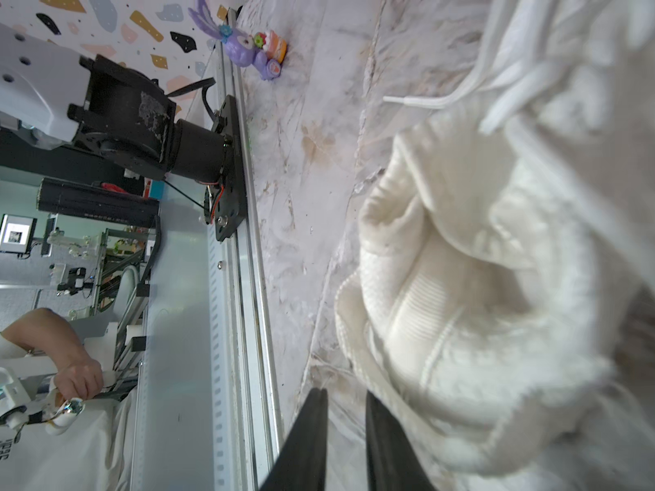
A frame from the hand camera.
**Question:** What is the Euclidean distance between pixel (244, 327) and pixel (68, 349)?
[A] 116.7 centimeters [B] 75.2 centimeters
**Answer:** [B] 75.2 centimeters

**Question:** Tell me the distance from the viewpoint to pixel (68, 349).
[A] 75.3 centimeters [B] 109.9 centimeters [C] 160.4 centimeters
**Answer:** [A] 75.3 centimeters

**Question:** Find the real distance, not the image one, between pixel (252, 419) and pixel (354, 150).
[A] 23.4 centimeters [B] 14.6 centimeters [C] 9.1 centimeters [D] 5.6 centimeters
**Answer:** [A] 23.4 centimeters

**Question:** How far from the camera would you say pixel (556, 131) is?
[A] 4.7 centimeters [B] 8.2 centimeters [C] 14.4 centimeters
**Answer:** [A] 4.7 centimeters

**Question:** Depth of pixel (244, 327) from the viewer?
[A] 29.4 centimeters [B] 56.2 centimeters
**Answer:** [A] 29.4 centimeters

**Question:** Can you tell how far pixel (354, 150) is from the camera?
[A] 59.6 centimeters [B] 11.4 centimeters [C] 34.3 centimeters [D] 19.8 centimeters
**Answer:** [D] 19.8 centimeters

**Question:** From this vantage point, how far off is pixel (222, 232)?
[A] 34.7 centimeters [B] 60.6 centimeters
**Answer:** [A] 34.7 centimeters

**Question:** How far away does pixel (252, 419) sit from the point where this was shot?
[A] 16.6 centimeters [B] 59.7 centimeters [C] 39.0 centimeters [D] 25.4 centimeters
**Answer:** [D] 25.4 centimeters

